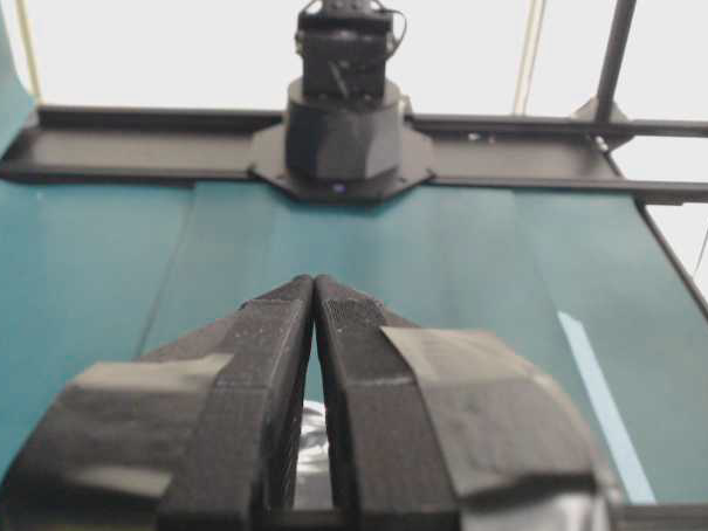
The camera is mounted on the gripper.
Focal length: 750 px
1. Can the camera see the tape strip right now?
Yep.
